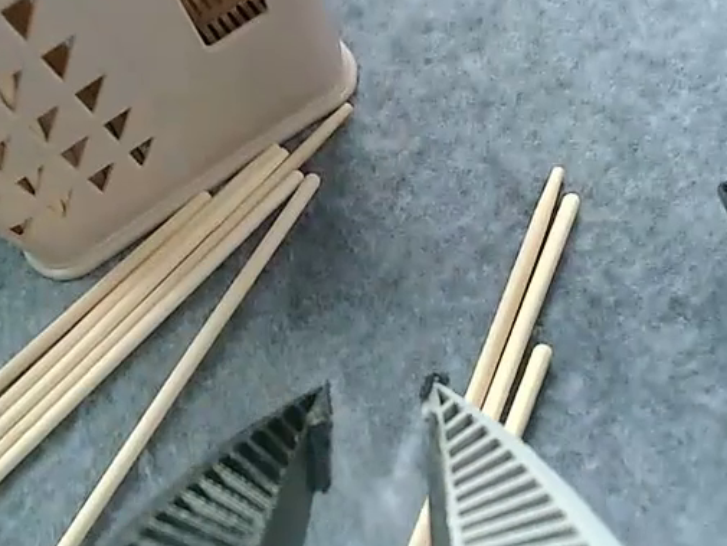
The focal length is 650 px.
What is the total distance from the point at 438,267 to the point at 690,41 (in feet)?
0.393

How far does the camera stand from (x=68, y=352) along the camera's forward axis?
0.224 m

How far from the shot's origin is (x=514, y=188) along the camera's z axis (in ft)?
0.736

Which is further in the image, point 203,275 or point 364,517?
point 203,275

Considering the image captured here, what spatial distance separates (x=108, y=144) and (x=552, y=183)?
0.142m

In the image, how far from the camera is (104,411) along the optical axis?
0.218 m

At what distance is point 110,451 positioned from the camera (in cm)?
21.3

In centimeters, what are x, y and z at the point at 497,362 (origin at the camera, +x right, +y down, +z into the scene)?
(4.1, 2.8, 20.1)

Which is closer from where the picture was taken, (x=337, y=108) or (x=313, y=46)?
(x=313, y=46)

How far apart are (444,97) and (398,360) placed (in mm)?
100

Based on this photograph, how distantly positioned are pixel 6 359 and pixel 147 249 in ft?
0.212

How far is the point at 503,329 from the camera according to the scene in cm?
20.2

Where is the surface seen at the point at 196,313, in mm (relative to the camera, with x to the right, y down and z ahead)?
(-59, 14, 227)

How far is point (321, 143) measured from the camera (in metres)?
0.243

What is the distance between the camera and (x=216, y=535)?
88 millimetres

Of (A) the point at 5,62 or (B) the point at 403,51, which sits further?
(B) the point at 403,51

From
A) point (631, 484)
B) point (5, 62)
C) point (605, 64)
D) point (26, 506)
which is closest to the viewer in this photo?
point (5, 62)

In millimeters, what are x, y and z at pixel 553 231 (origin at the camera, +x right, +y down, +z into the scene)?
(61, -13, 211)

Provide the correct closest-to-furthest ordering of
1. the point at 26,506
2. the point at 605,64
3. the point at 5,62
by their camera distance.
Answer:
the point at 5,62 → the point at 26,506 → the point at 605,64

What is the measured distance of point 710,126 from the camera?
0.221 m

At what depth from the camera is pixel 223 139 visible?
0.229 metres

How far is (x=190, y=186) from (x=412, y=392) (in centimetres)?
11.0

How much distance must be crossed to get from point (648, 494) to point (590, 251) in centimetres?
7.5
